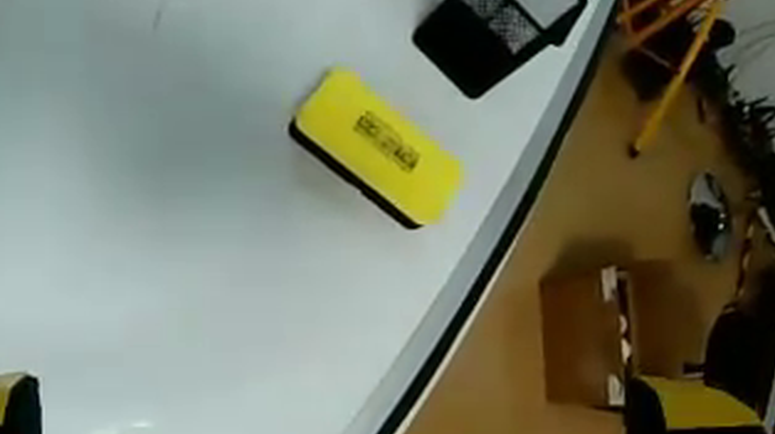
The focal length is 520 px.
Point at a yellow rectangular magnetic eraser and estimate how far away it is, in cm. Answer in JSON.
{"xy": [346, 124], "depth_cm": 31.7}
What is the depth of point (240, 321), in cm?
28.1
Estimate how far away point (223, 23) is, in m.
0.340
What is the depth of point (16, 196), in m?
0.258
